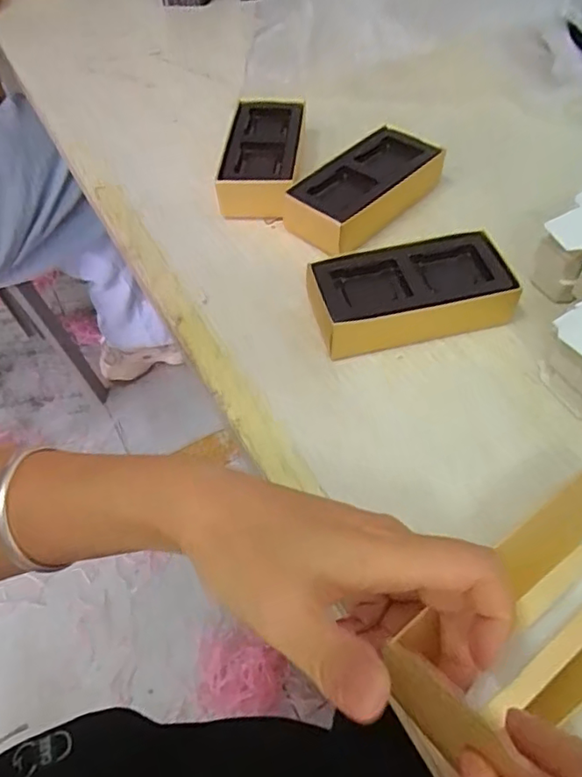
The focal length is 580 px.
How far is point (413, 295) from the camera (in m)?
0.34
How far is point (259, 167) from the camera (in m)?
0.43
